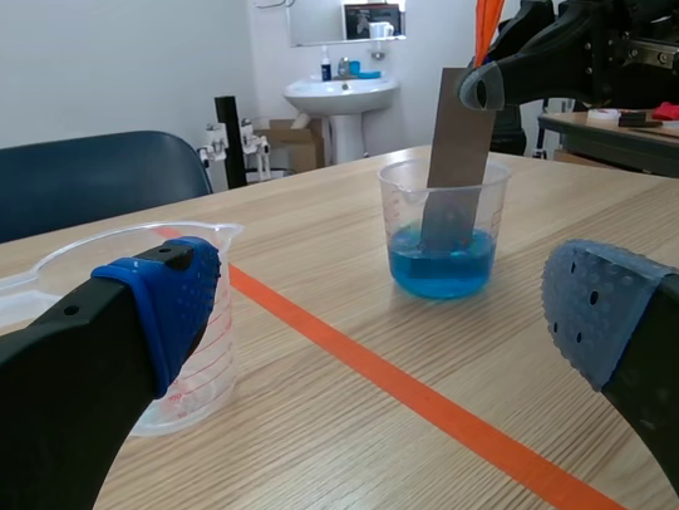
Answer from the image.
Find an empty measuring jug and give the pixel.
201,366
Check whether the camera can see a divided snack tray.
no
